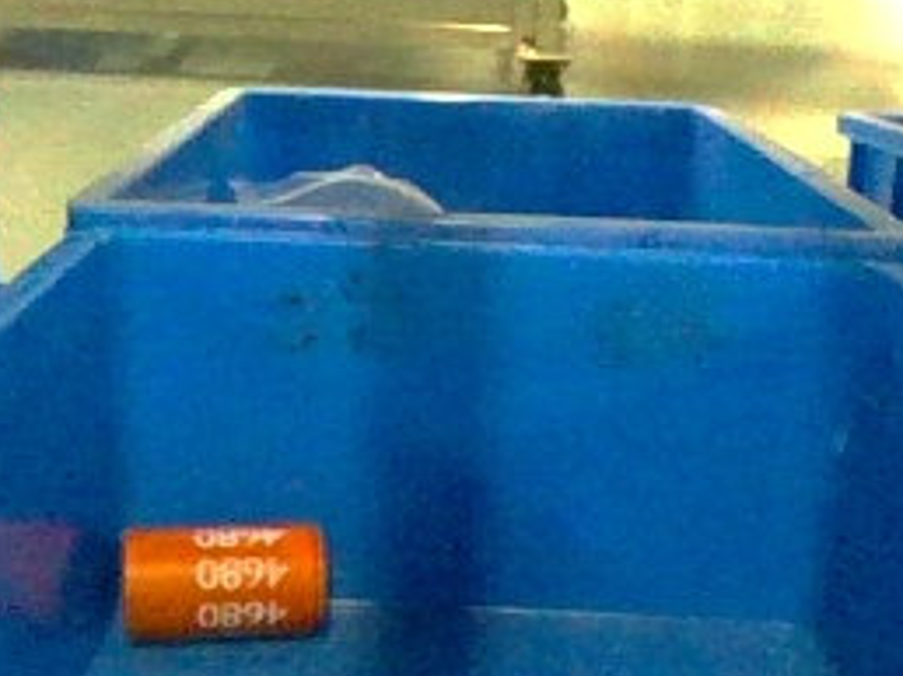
Input: How wide must the gripper open to fit around the orange cap near <225, 579>?
a) 9 cm b) 2 cm c) 4 cm
Output: c
Input: How long is the orange cap near <225, 579> please?
a) 3 cm b) 5 cm c) 8 cm
Output: c
